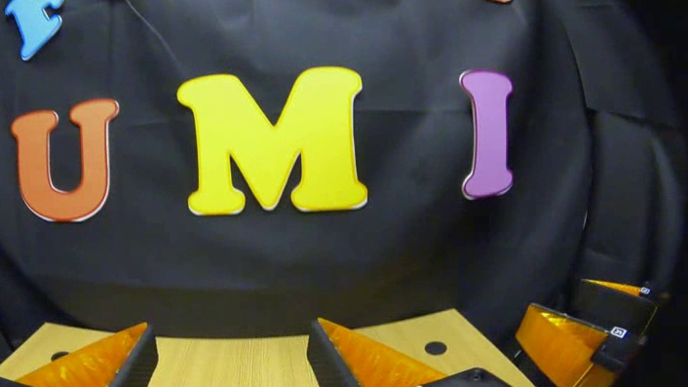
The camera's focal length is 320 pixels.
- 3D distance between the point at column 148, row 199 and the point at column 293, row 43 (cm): 29.5
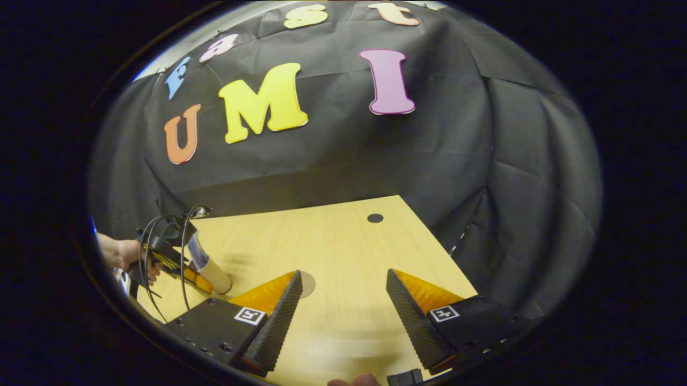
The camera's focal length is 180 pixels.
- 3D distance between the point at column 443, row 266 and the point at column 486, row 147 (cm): 57.6
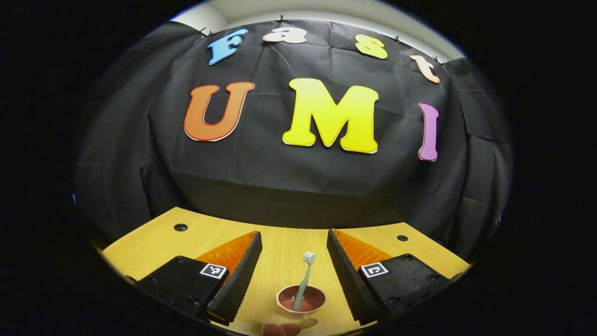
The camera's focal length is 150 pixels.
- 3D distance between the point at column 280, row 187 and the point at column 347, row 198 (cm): 27.1
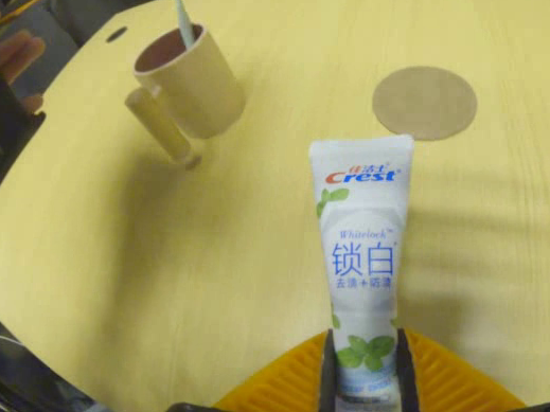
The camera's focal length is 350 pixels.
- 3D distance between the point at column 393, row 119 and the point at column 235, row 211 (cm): 15.7
